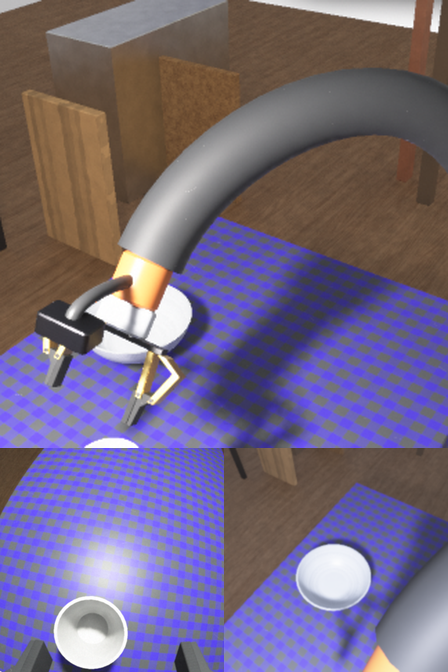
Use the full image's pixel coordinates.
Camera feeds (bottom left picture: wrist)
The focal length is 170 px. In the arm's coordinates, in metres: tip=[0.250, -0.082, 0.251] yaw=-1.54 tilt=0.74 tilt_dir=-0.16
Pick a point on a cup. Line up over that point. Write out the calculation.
Cup: pixel (90, 632)
Going straight down, the gripper lands at: (102, 632)
Offset right in the image ≈ -0.019 m
Offset up in the image ≈ 0.000 m
Image right, in the arm's axes = (cos(yaw), sin(yaw)) = (cos(-1.54), sin(-1.54)) = (0.031, -1.000)
Image up, in the arm's axes = (-sin(yaw), cos(yaw)) = (1.000, 0.031)
Move = offset right · image right + offset up · image up = -0.019 · (0.031, -1.000) + 0.000 · (1.000, 0.031) = (-0.001, 0.019) m
Goal = tip + move = (0.250, -0.082) + (-0.001, 0.019) = (0.249, -0.063) m
Distance to move = √((-0.001)² + 0.019²) = 0.019 m
Lined up to begin with (within 0.02 m)? 0.019 < 0.02, so yes
